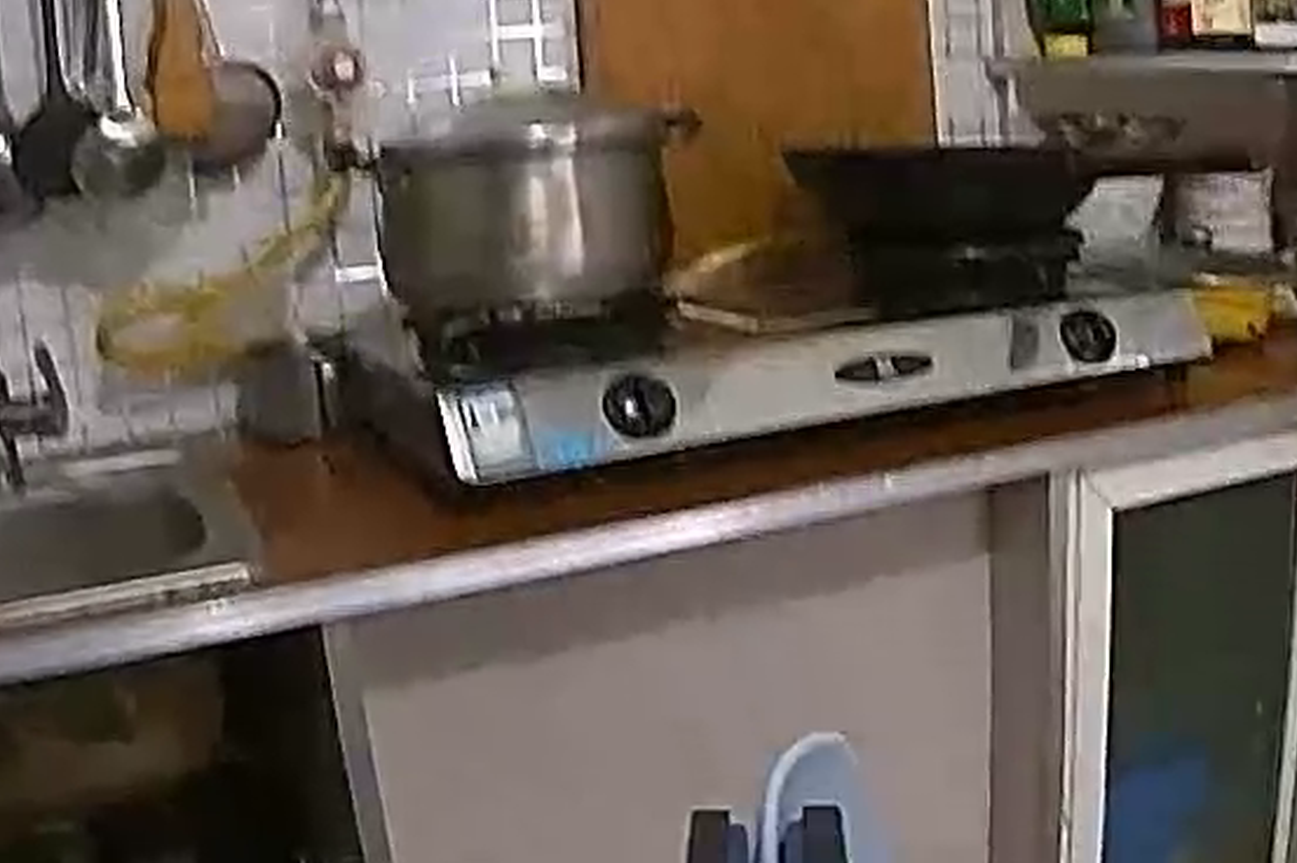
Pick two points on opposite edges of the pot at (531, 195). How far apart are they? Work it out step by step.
Real size ≈ 22.9 cm
Edges: (382, 215), (664, 188)
Size in pixels = sqrt((664 - 382)^2 + (215 - 188)^2) = 283 px
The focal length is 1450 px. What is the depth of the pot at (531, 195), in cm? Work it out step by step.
Distance = focal length * real size / size in pixels = 1450 * 22.9 / 283 = 117.3 cm
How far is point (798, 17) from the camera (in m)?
1.557
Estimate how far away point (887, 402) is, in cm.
114.0
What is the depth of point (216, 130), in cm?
126.5
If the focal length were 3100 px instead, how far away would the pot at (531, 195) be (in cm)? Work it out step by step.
Distance = focal length * real size / size in pixels = 3100 * 22.9 / 283 = 250.8 cm
